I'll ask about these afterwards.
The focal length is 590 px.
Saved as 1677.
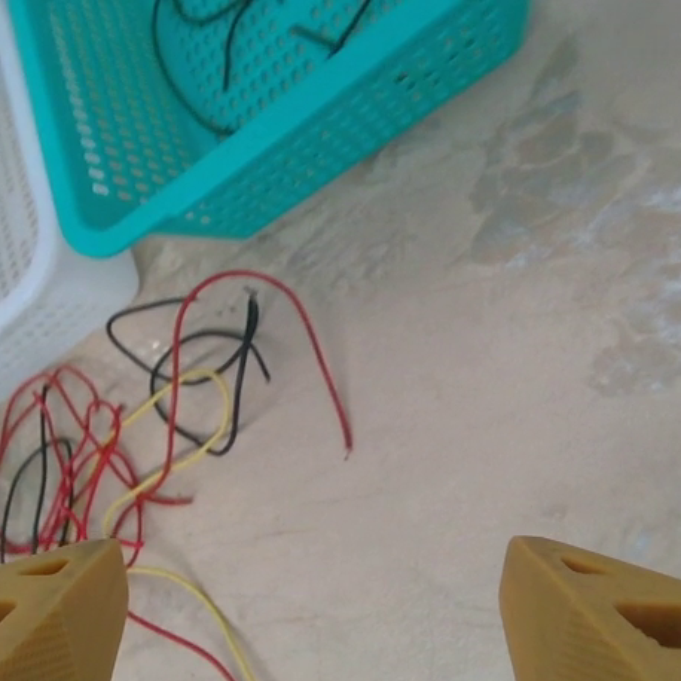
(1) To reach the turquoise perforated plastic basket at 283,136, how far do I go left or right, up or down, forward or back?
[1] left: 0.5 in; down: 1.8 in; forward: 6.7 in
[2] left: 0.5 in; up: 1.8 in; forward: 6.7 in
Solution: 2
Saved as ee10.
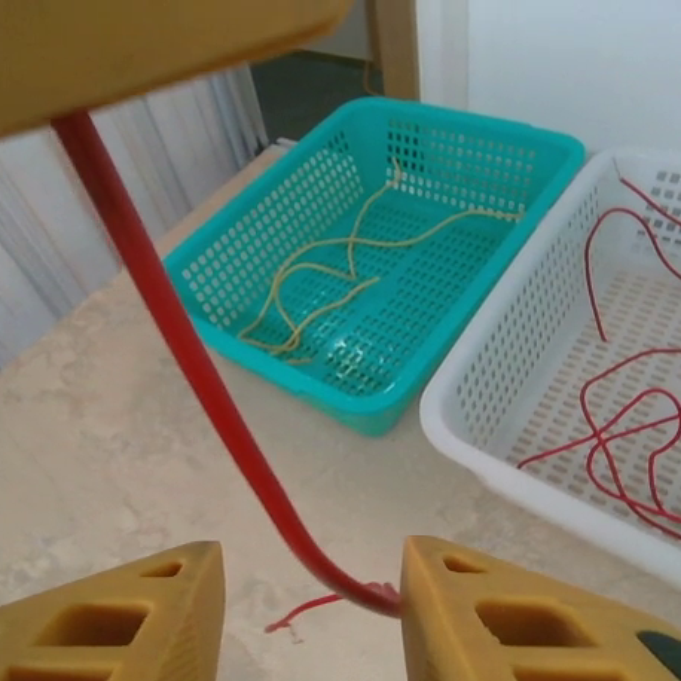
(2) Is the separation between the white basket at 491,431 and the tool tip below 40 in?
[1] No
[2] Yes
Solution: 2
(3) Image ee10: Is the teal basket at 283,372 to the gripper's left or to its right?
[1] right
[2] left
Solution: 2
